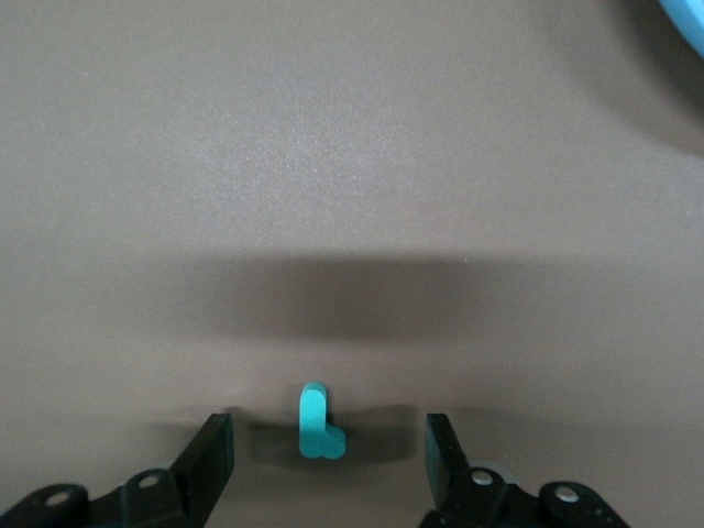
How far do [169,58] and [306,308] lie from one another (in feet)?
0.319

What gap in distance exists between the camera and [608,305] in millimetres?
155

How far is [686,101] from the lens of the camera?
0.487 ft

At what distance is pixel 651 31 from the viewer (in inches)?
5.74

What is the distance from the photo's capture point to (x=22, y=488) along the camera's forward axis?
15.7 cm

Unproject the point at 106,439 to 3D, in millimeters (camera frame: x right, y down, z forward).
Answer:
(-92, 63, 156)

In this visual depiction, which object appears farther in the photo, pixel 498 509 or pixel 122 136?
pixel 122 136

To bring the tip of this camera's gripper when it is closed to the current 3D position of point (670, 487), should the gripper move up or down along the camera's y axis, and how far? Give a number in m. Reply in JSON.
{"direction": "down", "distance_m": 0.022}

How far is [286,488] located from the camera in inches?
6.30

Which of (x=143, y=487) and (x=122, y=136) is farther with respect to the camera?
(x=122, y=136)

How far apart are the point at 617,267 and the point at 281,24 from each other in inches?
5.76

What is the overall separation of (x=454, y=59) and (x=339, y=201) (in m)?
0.063

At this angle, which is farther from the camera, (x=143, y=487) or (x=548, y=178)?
(x=548, y=178)

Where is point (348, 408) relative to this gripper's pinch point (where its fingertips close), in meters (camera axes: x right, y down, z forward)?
(0.008, -0.011, -0.007)

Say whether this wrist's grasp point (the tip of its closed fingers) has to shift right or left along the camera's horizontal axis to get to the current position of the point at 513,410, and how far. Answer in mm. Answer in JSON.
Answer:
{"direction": "right", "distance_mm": 69}

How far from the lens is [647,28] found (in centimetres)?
14.6

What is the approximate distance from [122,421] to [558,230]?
0.173 meters

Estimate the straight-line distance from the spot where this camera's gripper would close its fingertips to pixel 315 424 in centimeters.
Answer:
1.7

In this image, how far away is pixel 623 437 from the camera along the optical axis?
6.33 inches

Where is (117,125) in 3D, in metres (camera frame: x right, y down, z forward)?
(-0.082, -0.049, 0.145)

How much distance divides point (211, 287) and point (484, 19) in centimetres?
13.2

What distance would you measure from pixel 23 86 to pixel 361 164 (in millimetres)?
117

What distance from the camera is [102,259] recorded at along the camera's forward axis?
0.149 metres

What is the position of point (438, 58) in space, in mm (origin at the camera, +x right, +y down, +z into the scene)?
(28, -72, 145)

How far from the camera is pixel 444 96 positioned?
0.481ft
